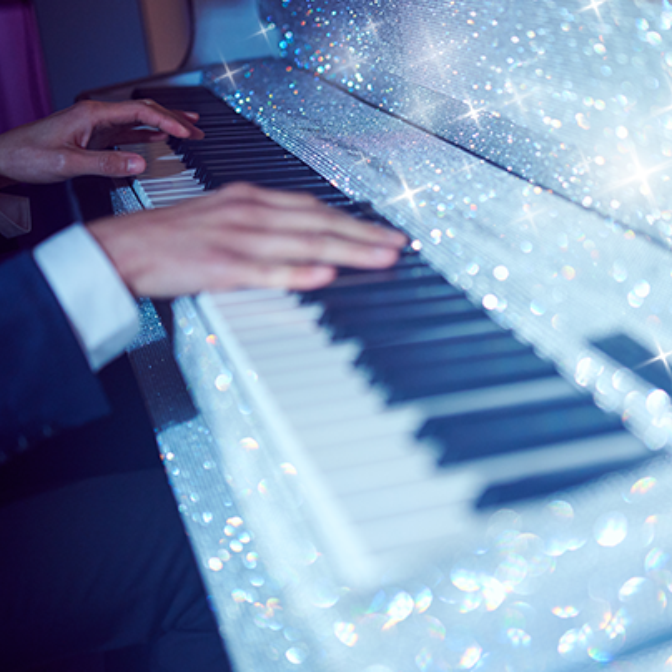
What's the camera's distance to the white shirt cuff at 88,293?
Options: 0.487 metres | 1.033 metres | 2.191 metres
0.487 metres
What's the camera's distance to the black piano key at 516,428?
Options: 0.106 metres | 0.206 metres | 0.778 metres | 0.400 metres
0.400 metres
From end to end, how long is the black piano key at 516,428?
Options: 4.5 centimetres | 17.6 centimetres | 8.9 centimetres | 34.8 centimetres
8.9 centimetres
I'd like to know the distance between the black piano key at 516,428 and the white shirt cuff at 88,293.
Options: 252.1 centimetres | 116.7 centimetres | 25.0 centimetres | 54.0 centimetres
25.0 centimetres
